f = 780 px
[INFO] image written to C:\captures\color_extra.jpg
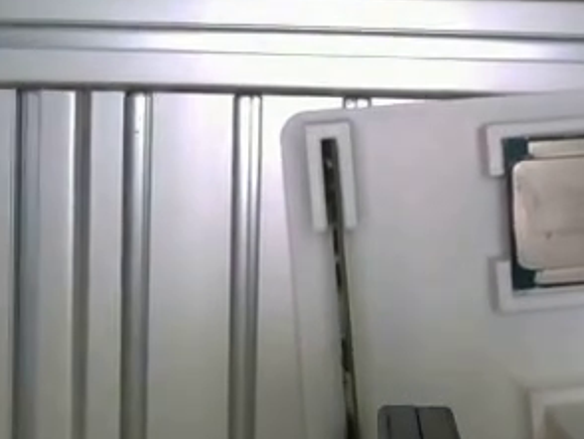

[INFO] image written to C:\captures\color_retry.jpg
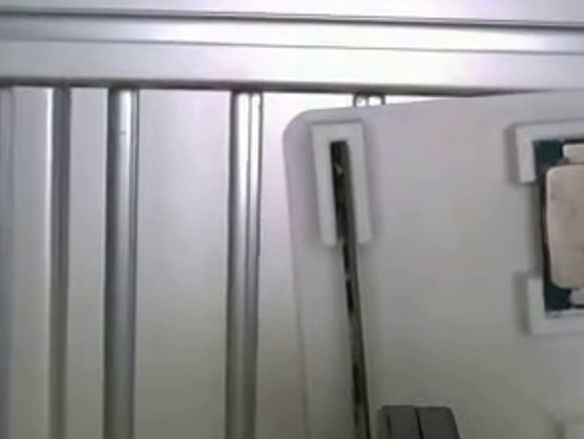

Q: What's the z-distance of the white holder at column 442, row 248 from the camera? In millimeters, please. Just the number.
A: 247
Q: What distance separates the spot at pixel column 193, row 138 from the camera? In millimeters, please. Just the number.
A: 257
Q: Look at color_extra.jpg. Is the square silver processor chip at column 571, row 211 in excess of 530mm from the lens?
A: no
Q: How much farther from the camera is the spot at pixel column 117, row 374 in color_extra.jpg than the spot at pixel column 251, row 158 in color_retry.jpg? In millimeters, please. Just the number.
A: 42
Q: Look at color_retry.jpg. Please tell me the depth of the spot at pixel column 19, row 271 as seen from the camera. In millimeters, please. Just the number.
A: 264
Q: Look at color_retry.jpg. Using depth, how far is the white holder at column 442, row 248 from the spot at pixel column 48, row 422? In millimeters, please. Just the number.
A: 139
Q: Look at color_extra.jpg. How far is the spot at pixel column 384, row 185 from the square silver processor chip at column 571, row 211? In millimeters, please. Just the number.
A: 65
